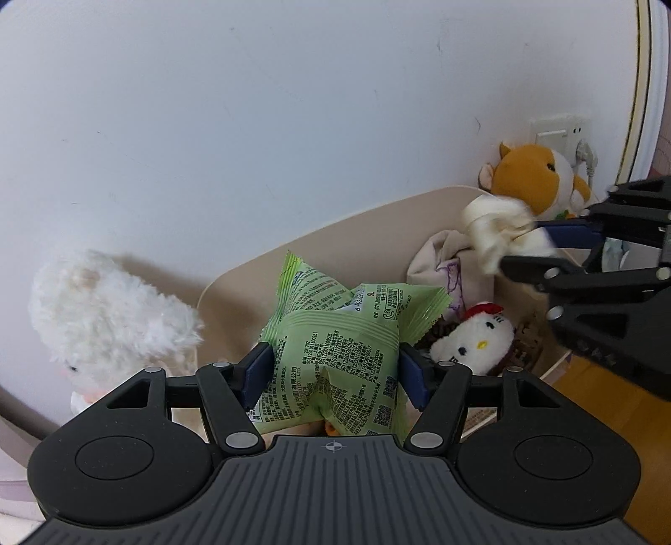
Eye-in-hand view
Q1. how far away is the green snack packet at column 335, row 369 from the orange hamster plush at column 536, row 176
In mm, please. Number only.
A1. 282

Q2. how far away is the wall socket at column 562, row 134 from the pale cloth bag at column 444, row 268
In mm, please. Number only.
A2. 274

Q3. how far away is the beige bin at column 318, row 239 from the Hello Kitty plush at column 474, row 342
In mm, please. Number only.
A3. 163

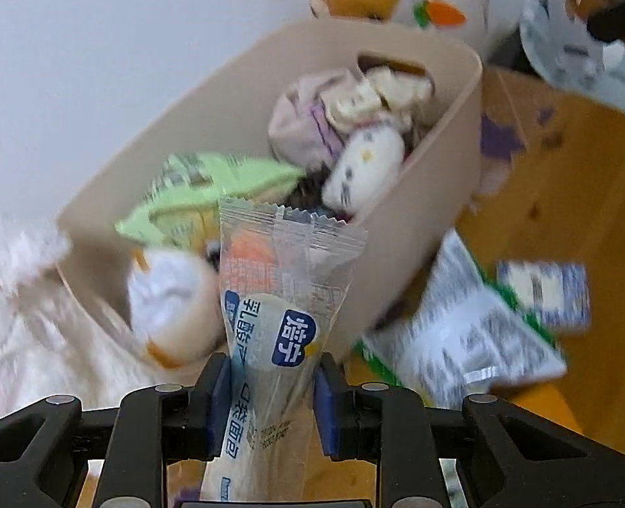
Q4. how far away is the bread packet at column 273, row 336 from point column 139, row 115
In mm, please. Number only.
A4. 296

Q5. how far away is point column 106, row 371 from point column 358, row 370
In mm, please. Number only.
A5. 173

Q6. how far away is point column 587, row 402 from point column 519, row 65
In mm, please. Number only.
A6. 469

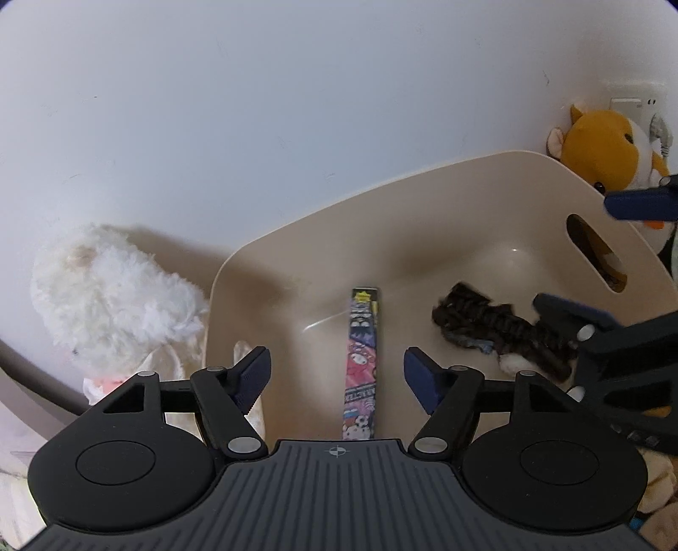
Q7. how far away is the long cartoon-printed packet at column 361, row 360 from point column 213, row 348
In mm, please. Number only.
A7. 123

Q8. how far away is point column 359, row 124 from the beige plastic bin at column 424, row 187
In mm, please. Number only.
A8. 72

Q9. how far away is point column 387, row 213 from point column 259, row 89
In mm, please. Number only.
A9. 139

